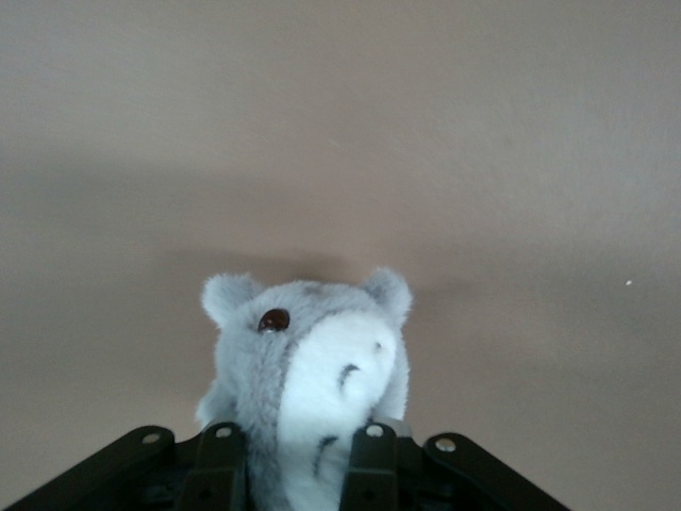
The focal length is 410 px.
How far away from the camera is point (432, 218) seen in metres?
0.22

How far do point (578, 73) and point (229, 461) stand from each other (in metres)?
0.23

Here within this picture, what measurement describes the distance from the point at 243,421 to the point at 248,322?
0.03 meters

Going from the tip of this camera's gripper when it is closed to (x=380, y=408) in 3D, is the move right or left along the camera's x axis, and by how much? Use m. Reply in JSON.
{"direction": "right", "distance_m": 0.022}

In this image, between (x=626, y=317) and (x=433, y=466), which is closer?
(x=433, y=466)

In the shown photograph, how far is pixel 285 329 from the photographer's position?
12.3 centimetres

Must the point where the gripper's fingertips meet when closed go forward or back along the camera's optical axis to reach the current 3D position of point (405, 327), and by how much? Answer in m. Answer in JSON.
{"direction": "forward", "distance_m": 0.068}

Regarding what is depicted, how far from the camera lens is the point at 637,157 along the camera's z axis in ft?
0.70

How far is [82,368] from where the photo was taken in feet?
0.79

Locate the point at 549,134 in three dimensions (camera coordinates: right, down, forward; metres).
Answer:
(0.106, -0.065, 0.211)

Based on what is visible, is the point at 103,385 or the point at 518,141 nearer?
the point at 518,141

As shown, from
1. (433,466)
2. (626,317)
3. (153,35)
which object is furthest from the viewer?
(626,317)

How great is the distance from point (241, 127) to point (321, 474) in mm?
168

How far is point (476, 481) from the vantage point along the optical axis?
9.7cm

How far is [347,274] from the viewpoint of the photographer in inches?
8.92

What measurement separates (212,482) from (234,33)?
0.649 feet

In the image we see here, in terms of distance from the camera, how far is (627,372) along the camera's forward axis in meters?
0.24

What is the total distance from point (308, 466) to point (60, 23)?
235 millimetres

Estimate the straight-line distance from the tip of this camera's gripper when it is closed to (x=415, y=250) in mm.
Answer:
102

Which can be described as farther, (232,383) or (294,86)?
(294,86)

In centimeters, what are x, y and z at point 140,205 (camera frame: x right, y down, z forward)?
(-10.9, -2.9, 22.0)

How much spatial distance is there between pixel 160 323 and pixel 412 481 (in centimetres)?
17.8

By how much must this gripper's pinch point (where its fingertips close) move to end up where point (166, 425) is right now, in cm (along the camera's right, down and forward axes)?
(-9.6, 3.7, 8.2)

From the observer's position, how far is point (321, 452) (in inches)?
4.38

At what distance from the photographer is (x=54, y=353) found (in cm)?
23.8

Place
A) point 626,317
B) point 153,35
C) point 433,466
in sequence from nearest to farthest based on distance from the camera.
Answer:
point 433,466 → point 153,35 → point 626,317

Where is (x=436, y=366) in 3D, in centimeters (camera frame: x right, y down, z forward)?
(5.3, 6.1, 23.7)
